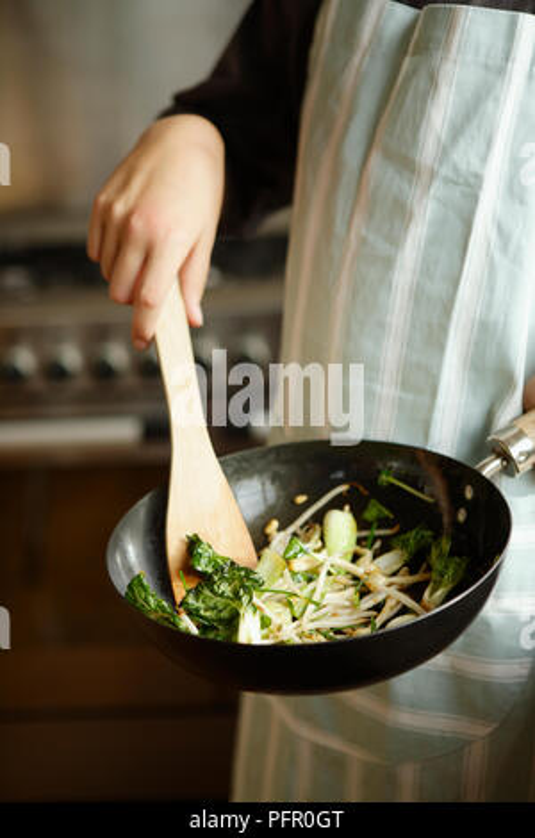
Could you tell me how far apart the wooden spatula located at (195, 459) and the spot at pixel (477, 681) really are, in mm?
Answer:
approximately 298 millimetres
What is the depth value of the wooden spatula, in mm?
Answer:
approximately 1004 millimetres
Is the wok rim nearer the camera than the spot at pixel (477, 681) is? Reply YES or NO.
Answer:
YES
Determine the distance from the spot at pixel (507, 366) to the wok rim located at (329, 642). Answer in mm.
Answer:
approximately 298 millimetres
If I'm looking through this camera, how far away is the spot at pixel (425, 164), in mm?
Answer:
approximately 1028 millimetres
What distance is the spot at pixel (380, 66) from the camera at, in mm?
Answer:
approximately 1065 millimetres
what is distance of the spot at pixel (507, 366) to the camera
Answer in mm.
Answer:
approximately 1011 millimetres
